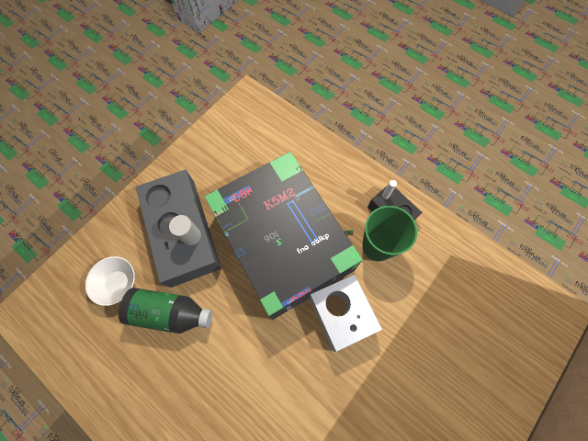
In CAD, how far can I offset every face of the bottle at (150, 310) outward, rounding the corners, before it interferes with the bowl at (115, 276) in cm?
0.5
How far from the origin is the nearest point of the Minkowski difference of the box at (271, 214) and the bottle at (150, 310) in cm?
8.0
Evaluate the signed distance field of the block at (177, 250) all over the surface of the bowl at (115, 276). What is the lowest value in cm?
4.5
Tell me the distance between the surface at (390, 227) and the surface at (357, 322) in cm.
18.0
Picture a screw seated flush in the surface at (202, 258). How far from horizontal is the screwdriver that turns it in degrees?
90
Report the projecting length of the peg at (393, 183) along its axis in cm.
5.3
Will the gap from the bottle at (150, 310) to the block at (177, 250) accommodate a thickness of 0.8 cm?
yep
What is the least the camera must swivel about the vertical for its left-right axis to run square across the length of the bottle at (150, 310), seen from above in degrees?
78
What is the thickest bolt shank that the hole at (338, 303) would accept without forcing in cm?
4.0
